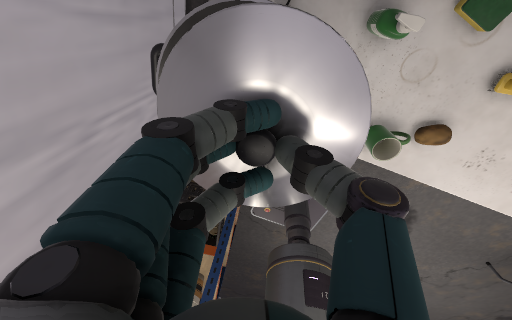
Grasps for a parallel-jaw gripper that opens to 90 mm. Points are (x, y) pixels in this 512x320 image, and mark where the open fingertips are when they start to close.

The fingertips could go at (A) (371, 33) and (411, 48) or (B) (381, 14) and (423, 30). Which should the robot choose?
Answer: B

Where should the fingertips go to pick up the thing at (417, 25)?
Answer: [[394, 33], [411, 7]]

